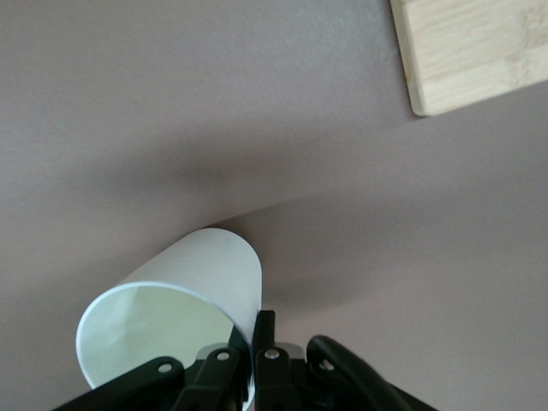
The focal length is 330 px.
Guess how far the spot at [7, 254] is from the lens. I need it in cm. 20.5
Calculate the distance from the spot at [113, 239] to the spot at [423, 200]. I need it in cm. 18.9
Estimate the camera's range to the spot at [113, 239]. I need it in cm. 20.3
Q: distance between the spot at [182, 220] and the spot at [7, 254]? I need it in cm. 11.4
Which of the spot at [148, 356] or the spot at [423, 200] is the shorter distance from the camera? spot at [148, 356]
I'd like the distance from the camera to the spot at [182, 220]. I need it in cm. 20.0
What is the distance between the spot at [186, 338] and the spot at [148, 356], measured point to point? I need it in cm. 2.4
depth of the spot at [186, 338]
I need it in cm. 18.1
